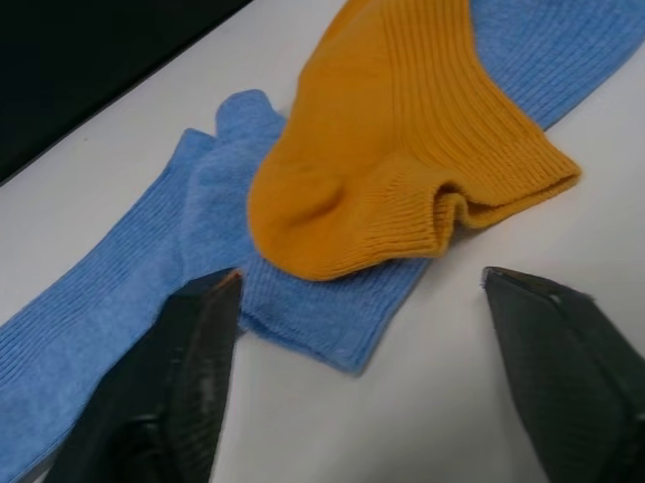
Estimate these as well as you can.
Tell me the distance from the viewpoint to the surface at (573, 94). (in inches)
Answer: about 5.5 in
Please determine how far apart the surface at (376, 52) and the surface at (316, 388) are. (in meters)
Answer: about 0.126 m
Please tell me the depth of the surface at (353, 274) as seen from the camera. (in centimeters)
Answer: about 12.6 cm
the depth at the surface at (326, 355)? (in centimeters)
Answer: about 11.8 cm
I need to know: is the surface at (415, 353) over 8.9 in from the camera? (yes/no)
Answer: no
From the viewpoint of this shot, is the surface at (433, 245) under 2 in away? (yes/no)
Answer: no
